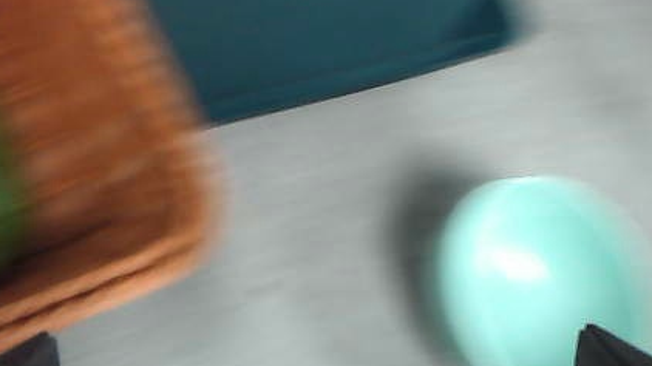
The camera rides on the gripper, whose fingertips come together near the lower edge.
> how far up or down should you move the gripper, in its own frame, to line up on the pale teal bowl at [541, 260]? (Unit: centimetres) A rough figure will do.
11 cm down
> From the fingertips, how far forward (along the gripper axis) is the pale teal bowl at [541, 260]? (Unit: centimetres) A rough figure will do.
25 cm
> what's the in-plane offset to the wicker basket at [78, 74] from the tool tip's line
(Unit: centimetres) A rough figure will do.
10 cm to the left, 1 cm up
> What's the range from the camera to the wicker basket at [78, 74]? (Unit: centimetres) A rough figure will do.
29 cm
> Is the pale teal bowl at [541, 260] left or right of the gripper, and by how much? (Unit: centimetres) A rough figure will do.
12 cm to the right
